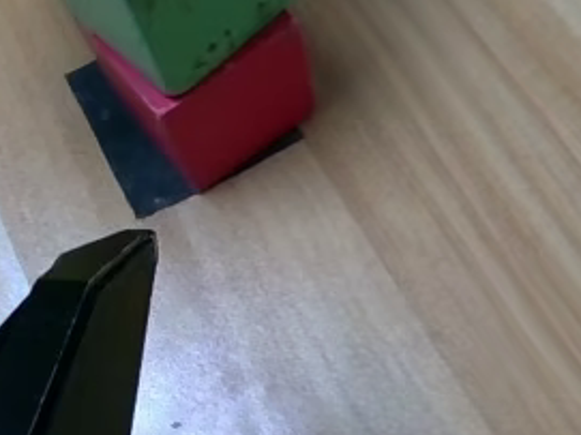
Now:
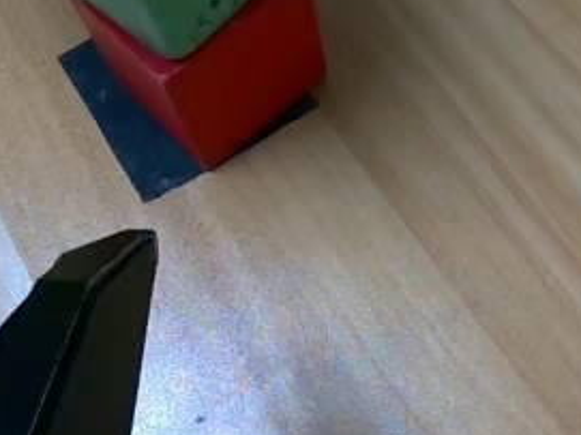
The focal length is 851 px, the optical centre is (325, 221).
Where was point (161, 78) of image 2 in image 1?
[159, 112]
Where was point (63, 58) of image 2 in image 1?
[69, 77]
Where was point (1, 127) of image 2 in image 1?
[8, 138]
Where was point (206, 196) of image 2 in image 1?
[195, 217]
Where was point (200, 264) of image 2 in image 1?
[185, 281]
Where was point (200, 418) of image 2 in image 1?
[176, 424]
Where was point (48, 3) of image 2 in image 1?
[58, 22]
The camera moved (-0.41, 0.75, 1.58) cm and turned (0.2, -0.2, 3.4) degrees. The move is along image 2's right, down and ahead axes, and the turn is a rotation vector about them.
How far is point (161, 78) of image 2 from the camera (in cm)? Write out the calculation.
In image 1: (159, 112)
Lens distortion: small
With the camera's turn undone = (159, 112) rotated by (-0.2, 0.2, -3.4) degrees = (156, 125)
Disparity in y = 125 - 78 = 47 px
Pixels from centre = 125 - 221 = -96 px
Depth = (focal length · move down - pixels from centre · move ahead) / disparity = (851 · 0.75 - (-96) · 1.58) / 47 = (638.25 - (-151.68)) / 47 = 789.93 / 47 = 16.8 cm
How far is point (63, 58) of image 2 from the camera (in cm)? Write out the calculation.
In image 1: (69, 77)
Lens distortion: small
With the camera's turn undone = (69, 77) rotated by (-0.2, 0.2, -3.4) degrees = (64, 96)
Disparity in y = 96 - 58 = 38 px
Pixels from centre = 96 - 221 = -125 px
Depth = (focal length · move down - pixels from centre · move ahead) / disparity = (851 · 0.75 - (-125) · 1.58) / 38 = (638.25 - (-197.5)) / 38 = 835.75 / 38 = 22.0 cm
